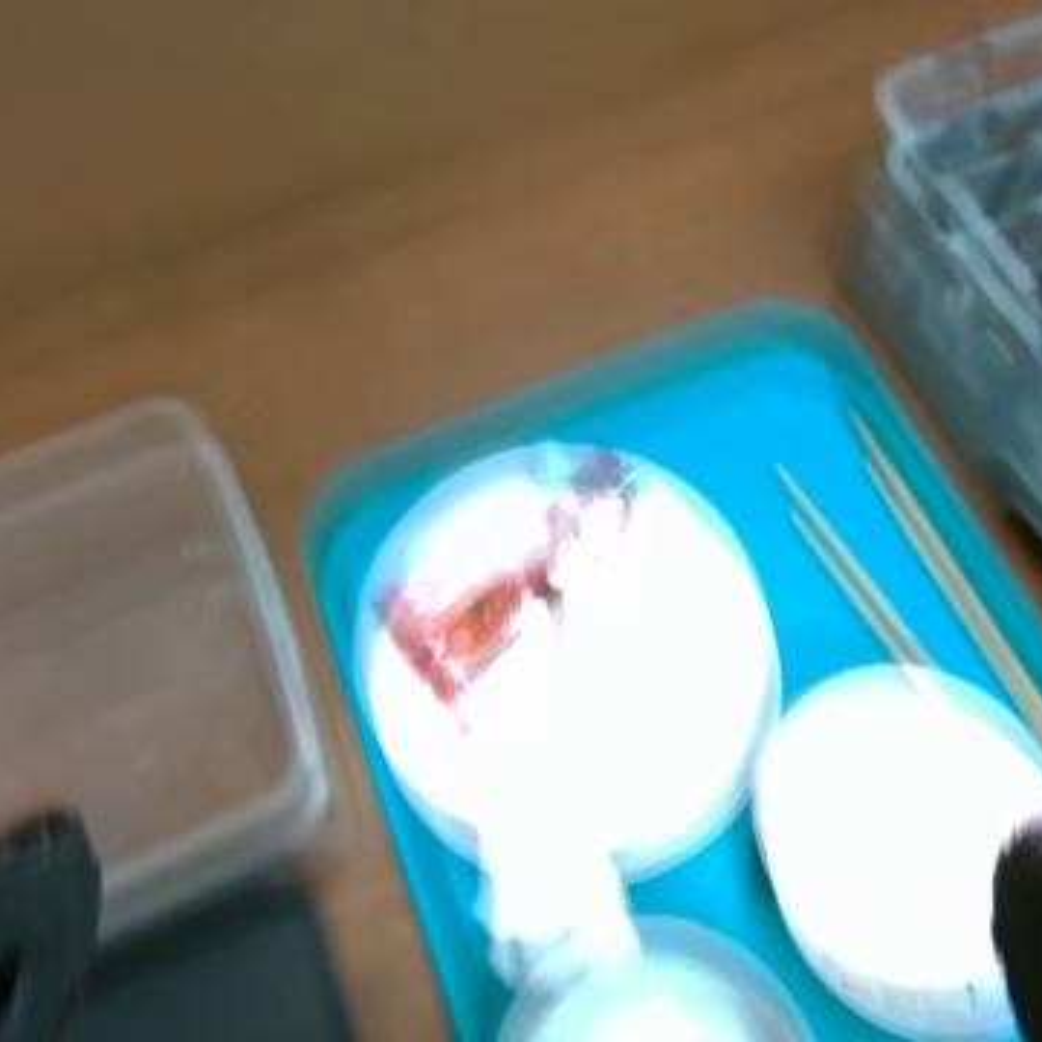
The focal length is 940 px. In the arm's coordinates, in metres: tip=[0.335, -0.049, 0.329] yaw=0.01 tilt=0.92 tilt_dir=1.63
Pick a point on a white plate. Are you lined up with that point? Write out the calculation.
White plate: pixel (635, 696)
Where the gripper would land, going straight down: (591, 955)
Gap right in the image: about 0.022 m
Gap up in the image: about 0.112 m
Image right, in the arm's axes = (cos(yaw), sin(yaw)) = (cos(0.01), sin(0.01)) = (1.000, 0.010)
Image up, in the arm's axes = (-sin(yaw), cos(yaw)) = (-0.010, 1.000)
Move = gap right * image right + gap up * image up = 0.022 * (1.000, 0.010) + 0.112 * (-0.010, 1.000) = (0.021, 0.112) m
Goal = tip + move = (0.335, -0.049) + (0.021, 0.112) = (0.356, 0.063) m
Length of the move = sqrt(0.021^2 + 0.112^2) = 0.114 m
Lined up (within 0.02 m)? 0.114 >= 0.02, so no
